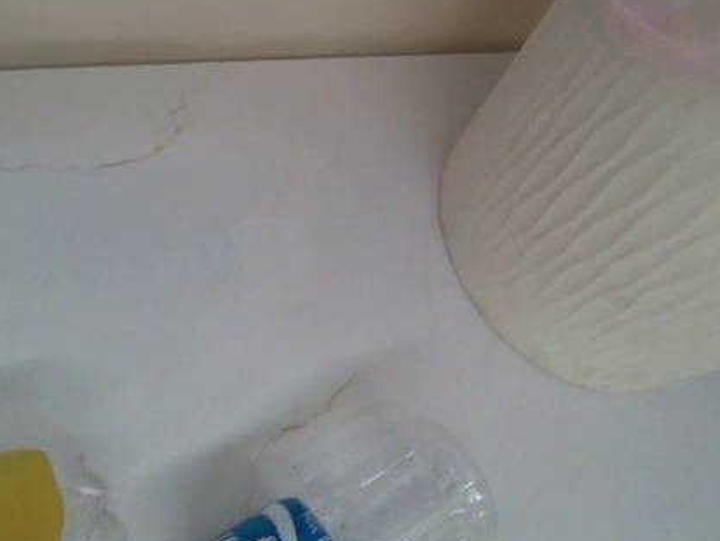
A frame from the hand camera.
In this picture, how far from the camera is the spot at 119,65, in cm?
41.0 centimeters.
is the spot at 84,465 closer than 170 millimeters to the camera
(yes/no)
No.
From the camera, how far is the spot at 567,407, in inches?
16.3 inches.
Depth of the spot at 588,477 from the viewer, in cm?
40.0 centimeters.
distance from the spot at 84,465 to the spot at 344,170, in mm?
219 millimeters.
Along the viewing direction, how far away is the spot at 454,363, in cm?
39.9 centimeters.
